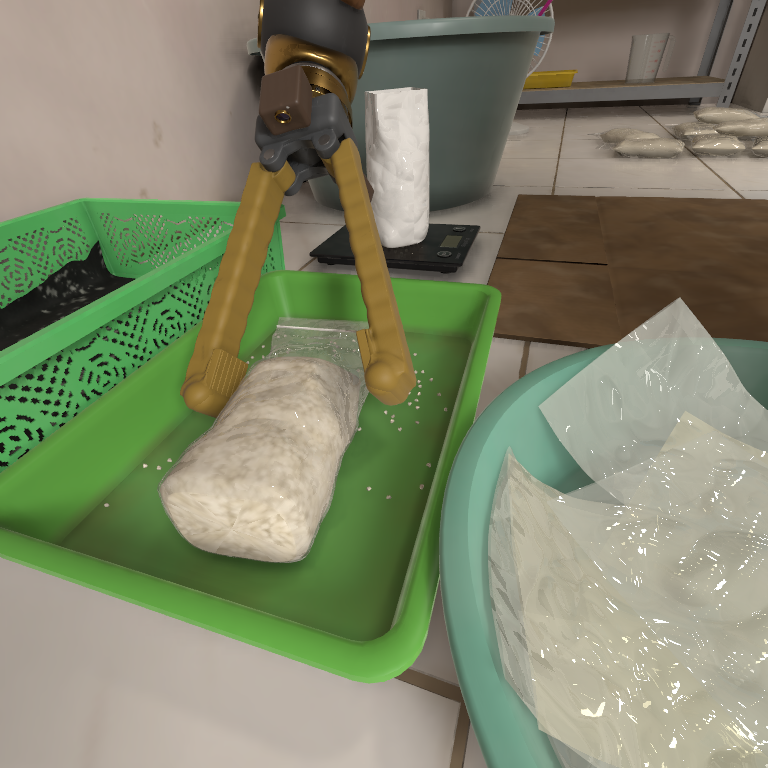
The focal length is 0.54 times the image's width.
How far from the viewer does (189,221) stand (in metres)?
0.499

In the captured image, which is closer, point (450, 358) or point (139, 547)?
point (139, 547)

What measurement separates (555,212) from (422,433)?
56.0cm

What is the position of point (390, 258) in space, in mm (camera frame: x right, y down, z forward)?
(8, -156, 534)

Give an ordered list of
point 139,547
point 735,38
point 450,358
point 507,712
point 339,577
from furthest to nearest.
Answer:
point 735,38
point 450,358
point 139,547
point 339,577
point 507,712

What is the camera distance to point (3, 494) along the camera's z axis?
0.223 m

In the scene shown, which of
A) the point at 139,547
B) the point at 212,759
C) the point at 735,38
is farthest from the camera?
the point at 735,38

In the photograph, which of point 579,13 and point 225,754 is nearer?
point 225,754

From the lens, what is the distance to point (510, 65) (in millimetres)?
640

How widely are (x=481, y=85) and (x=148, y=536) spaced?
2.314 feet

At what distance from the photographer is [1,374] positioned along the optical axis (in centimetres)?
22.6

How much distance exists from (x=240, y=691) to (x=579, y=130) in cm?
173.1

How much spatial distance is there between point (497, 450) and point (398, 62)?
594 millimetres

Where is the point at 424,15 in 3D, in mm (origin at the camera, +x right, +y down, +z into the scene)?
(149, -1357, 1585)

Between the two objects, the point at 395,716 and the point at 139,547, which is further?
the point at 139,547

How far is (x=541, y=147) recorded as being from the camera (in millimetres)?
1211

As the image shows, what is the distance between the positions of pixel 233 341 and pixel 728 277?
1.706ft

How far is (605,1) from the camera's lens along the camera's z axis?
5.782 feet

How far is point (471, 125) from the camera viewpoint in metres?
0.666

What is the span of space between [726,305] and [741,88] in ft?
6.676

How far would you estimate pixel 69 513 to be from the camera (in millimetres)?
252

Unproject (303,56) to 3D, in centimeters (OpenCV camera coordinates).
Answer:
(-6.1, -25.0, 32.8)

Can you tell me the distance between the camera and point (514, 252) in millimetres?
564
